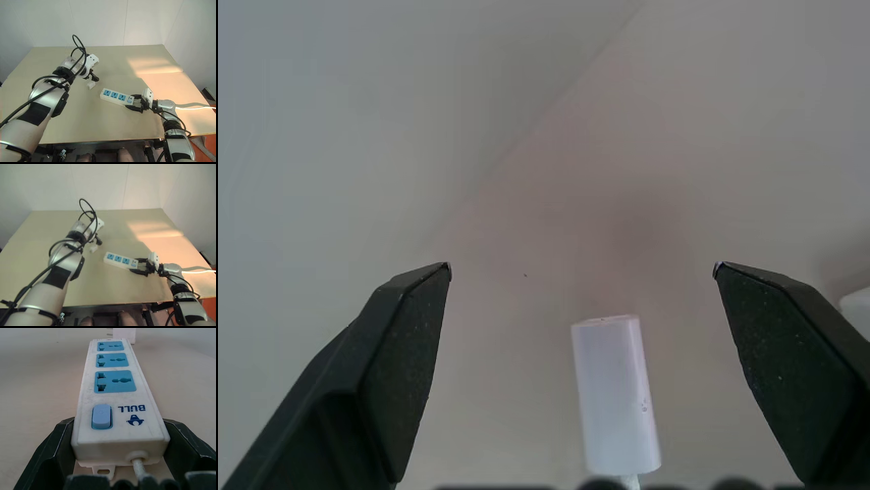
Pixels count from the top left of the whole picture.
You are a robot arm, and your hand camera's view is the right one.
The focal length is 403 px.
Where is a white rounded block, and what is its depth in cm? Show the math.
Location: (615, 394)
Edges: (580, 408), (650, 399)
Span in the image = sqrt((650 - 580)^2 + (408 - 399)^2) = 71 px
Physical span: about 2.2 cm
Distance from the camera = focal length * physical span / span in the image = 403 * 2.2 / 71 = 12.5 cm
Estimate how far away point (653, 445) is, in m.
0.12
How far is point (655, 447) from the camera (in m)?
0.12
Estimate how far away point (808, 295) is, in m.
0.07
